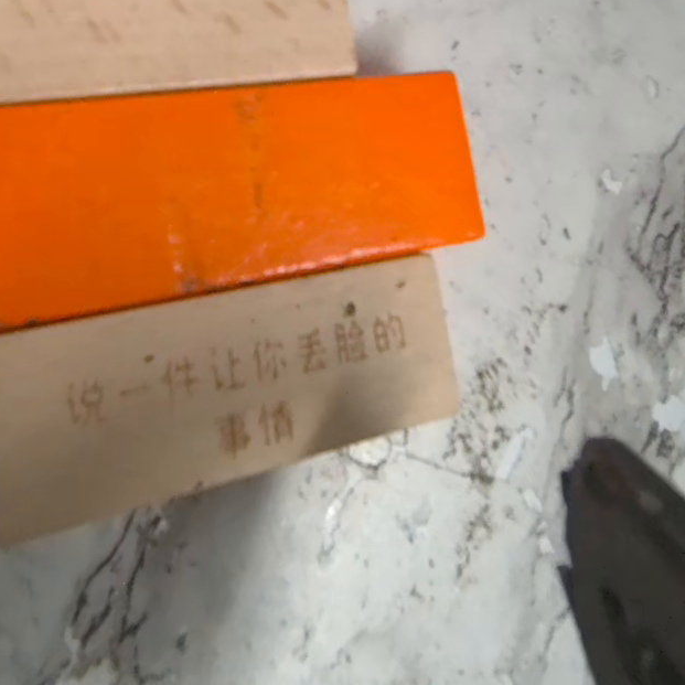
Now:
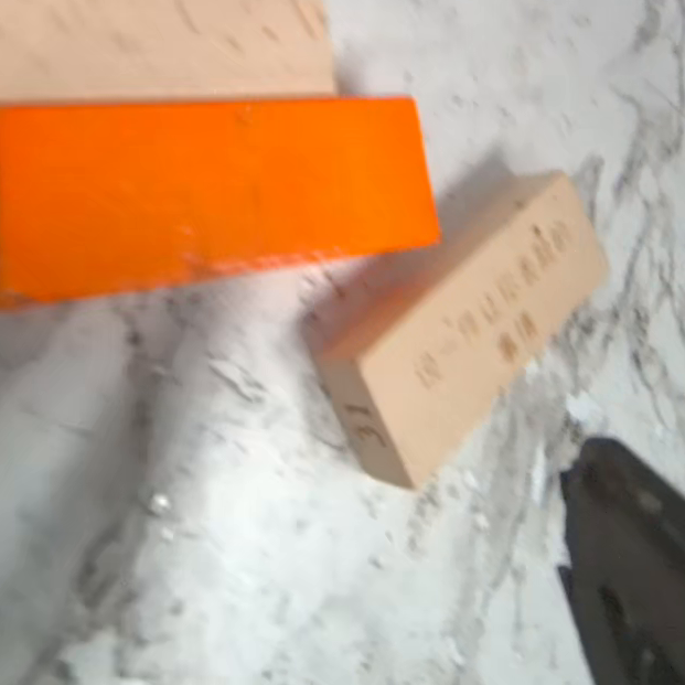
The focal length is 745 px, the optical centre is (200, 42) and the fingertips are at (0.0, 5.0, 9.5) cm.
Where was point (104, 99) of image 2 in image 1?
[76, 96]
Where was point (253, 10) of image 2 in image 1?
out of view
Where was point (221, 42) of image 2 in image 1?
[216, 23]
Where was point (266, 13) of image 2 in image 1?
out of view
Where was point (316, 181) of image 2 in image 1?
[331, 174]
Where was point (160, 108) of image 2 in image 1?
[142, 102]
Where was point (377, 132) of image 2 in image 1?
[408, 115]
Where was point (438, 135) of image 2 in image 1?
[492, 110]
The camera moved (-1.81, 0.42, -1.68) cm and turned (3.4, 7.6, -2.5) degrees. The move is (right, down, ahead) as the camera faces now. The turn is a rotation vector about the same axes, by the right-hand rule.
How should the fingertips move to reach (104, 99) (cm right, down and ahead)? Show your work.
Match in image 1: (76, 96)
Lens distortion: small
With the camera's turn undone = (76, 96) rotated by (-3.4, -7.6, 2.5) degrees = (-33, 135)
Shift in x = -33 − 104 = -137 px
Pixels from centre = -33 − 200 = -233 px
Depth = (focal length × move right − pixels from centre × move ahead) / shift = (745 × (-1.81) − (-233) × (-1.68)) / (-137) = (-1348.45 − 391.44) / (-137) = -1739.89 / (-137) = 12.7 cm
Right of the camera = (x − centre x) × depth / focal length = (104 − 200) × 12.7 / 745 = -1.6 cm
Down from the camera = (y − centre y) × depth / focal length = (99 − 42) × 12.7 / 745 = 1.0 cm
Offset = (right, down, depth) − fingertips = (-1.6, 1.0, 12.7) − (0.0, 5.0, 9.5) = (-1.6, -4.0, 3.2) cm
Between the fingers? no
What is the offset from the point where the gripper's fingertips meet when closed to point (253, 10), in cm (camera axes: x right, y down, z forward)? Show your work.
Match in image 1: out of view, so can't triangulate
Estimated depth ≈ 14.8 cm
Right of the camera = (x − centre x) × depth / focal length = (253 − 200) × 14.8 / 745 = 1.1 cm
Down from the camera = (y − centre y) × depth / focal length = (10 − 42) × 14.8 / 745 = -0.6 cm
Offset = (right, down, depth) − fingertips = (1.1, -0.6, 14.8) − (0.0, 5.0, 9.5) = (1.1, -5.6, 5.3) cm
Between the fingers? no
